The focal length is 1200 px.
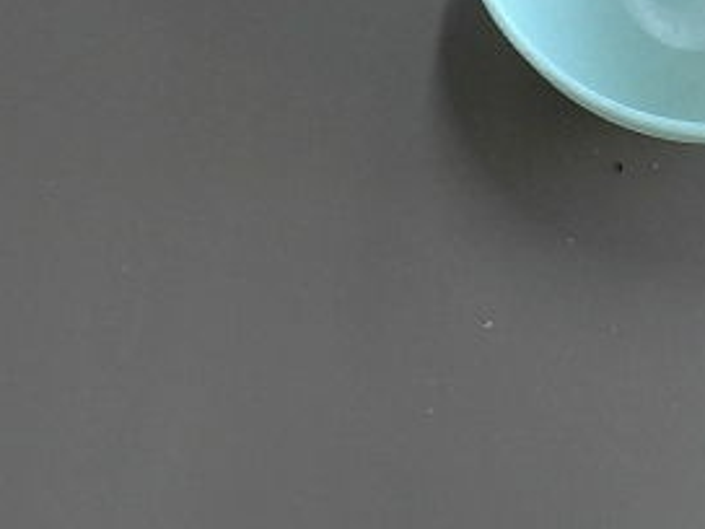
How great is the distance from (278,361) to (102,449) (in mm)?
59

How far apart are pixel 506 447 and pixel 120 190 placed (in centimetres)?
13.8

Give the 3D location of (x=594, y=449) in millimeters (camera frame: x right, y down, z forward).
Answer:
(68, 52, 329)

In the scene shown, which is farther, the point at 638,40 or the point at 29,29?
the point at 29,29

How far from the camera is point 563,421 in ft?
1.09

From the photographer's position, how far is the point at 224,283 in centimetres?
35.9

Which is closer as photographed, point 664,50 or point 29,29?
point 664,50

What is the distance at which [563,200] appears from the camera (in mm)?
343

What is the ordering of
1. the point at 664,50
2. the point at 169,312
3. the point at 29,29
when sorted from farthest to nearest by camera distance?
the point at 29,29
the point at 169,312
the point at 664,50

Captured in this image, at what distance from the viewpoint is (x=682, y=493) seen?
322 millimetres

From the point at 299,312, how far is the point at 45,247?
0.08 metres

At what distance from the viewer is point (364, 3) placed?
1.198ft

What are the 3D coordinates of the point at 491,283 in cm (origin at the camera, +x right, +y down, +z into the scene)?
(4.0, 0.5, 34.3)

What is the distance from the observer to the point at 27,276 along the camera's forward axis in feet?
1.22

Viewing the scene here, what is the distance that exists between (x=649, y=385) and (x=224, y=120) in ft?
0.48

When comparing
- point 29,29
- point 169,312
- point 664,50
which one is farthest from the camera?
point 29,29

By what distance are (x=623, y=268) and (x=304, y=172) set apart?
0.319 feet

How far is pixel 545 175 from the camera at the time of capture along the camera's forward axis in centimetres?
34.5

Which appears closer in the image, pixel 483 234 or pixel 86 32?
pixel 483 234

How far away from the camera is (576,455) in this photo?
0.33m

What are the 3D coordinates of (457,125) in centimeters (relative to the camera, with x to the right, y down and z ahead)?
(3.1, -4.0, 35.3)

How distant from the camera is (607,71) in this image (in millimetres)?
321

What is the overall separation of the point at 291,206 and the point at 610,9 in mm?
106
